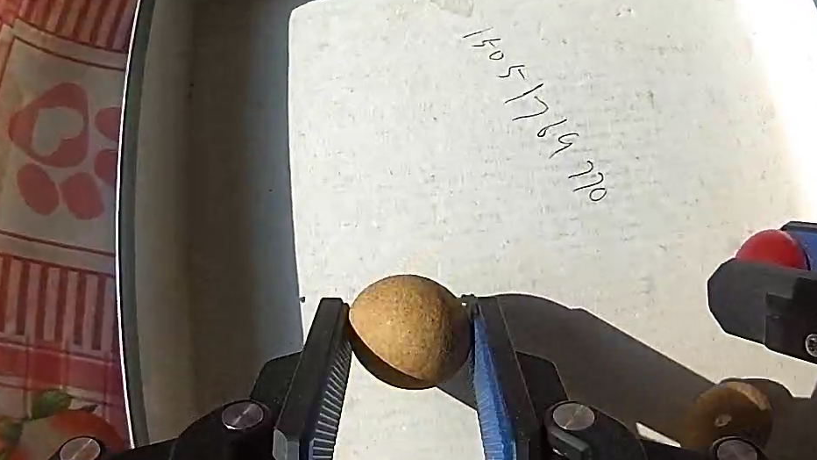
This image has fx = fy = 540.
The real-world width of the round brown fruit at column 411, row 329 is close to 0.024 metres.
The distance of the round brown fruit at column 411, row 329 from the white tray at column 323, row 132 is about 0.072 metres.
The picture puts the red tomato at column 771, row 247 at a depth of 0.114 metres.
